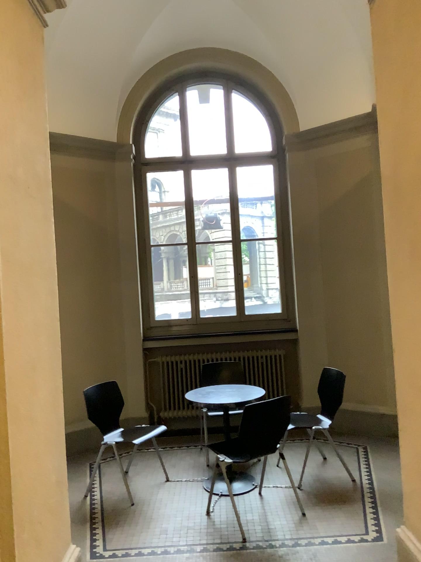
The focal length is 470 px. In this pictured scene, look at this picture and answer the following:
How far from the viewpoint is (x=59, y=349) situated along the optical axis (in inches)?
102

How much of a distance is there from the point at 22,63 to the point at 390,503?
3.48 metres

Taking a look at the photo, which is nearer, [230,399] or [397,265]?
[397,265]

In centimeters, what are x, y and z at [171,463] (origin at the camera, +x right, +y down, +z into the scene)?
(-36, 164, 416)

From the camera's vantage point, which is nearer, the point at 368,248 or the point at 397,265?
the point at 397,265

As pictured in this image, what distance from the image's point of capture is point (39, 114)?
7.68 feet

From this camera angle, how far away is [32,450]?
200 cm

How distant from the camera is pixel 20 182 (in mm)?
2010

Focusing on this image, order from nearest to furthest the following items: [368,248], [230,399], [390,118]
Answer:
1. [390,118]
2. [230,399]
3. [368,248]

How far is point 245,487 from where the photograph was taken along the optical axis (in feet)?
11.6

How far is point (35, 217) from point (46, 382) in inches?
30.5

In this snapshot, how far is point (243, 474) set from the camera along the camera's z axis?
3.75 m

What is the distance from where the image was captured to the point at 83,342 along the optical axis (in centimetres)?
486

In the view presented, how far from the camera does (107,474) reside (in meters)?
3.99

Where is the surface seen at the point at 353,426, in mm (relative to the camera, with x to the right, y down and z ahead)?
(1438, 1486, 4738)

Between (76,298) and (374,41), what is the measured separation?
3.62 metres

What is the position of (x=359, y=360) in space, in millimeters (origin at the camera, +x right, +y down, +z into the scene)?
(1533, 833, 4828)

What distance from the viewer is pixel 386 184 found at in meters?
2.35

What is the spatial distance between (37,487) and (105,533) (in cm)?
124

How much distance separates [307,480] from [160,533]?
125 cm

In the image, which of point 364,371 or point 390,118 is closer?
point 390,118

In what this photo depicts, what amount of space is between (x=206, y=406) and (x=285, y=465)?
3.00 feet

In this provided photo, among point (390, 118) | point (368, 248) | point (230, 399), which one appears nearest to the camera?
point (390, 118)
